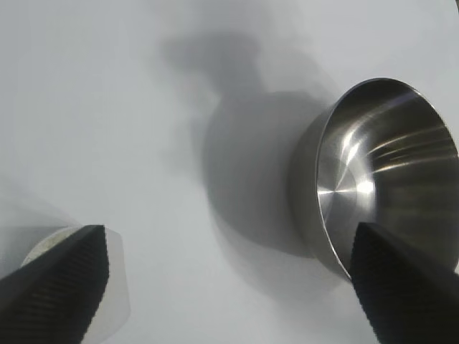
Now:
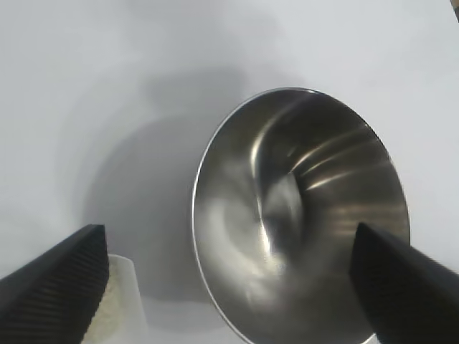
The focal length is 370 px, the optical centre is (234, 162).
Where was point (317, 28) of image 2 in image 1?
[330, 21]
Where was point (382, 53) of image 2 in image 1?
[390, 56]
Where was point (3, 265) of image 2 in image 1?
out of view
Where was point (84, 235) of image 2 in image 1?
on the gripper
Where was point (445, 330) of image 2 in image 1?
on the gripper
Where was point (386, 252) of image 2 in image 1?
on the gripper
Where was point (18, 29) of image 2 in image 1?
out of view
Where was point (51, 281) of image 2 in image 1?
on the gripper
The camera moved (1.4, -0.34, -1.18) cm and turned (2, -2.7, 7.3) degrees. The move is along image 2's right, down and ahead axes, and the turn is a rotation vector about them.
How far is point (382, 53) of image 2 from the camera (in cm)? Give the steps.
In image 1: (390, 56)
Lens distortion: small
With the camera's turn undone = (390, 56) rotated by (-2, 2.7, -7.3) degrees = (395, 48)
Disparity in x = 395 - 382 = 13 px
Pixels from centre = 395 - 234 = 161 px
Depth = (focal length * move right - pixels from centre * move ahead) / disparity = (370 * 1.4 - 161 * (-1.18)) / 13 = (518 - (-189.98)) / 13 = 707.98 / 13 = 54.5 cm
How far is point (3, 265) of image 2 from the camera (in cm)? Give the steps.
In image 1: out of view, so can't triangulate
Depth ~ 29.2 cm
